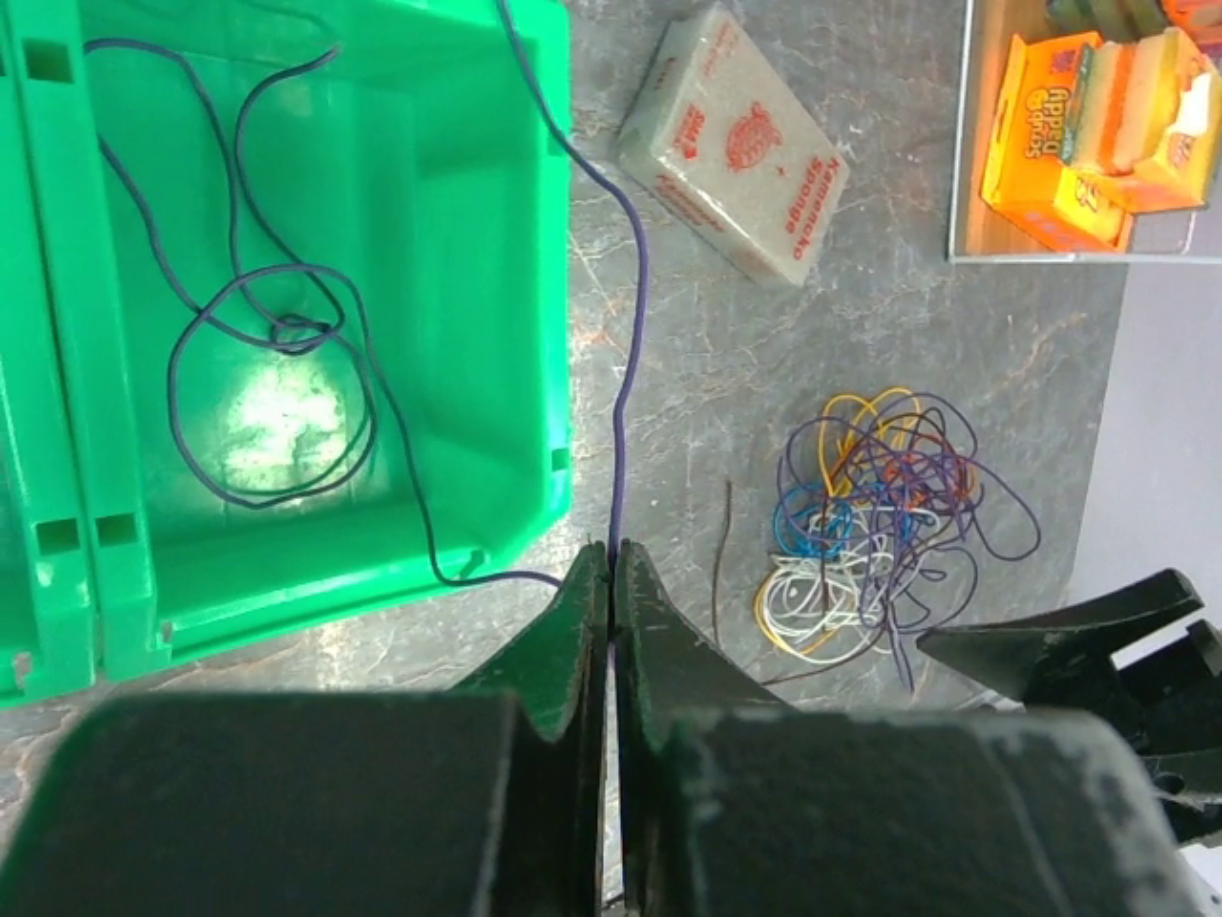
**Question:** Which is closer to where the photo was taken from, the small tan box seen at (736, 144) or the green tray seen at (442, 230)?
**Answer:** The green tray is nearer the lens.

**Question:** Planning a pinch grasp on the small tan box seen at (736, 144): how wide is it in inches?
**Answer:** Around 2.9 in across.

